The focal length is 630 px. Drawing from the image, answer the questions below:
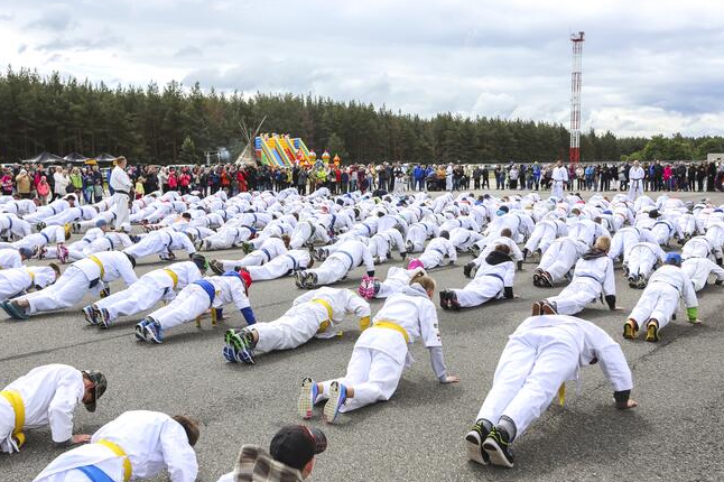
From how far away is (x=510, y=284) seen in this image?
10693mm

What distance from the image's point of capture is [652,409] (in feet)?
19.4

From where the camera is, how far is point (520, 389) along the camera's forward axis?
16.8 ft

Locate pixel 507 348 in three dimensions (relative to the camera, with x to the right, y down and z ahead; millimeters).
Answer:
(1283, 946, 5586)

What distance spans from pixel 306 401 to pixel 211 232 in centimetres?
1363

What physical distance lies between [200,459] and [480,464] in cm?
219

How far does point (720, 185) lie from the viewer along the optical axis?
34.2 metres

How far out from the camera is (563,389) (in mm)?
5872

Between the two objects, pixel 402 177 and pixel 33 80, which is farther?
pixel 33 80

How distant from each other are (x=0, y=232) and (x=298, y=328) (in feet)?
42.9

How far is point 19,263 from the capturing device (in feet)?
39.4

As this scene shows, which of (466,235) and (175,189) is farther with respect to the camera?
(175,189)

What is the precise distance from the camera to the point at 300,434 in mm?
3212

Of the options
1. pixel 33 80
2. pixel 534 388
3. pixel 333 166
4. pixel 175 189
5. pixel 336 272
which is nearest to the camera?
pixel 534 388

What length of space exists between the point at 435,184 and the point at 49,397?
37344 millimetres

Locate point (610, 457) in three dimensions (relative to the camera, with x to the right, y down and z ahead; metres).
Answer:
(1.95, 1.71, 4.96)

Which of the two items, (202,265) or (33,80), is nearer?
(202,265)

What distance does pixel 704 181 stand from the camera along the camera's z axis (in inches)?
1441

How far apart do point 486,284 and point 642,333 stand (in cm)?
268

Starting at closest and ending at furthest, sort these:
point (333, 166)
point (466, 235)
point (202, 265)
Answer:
point (202, 265)
point (466, 235)
point (333, 166)

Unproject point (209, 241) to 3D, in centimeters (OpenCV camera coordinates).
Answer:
(-423, 2, 1763)

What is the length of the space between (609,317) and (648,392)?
10.6 ft

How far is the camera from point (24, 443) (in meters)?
5.28
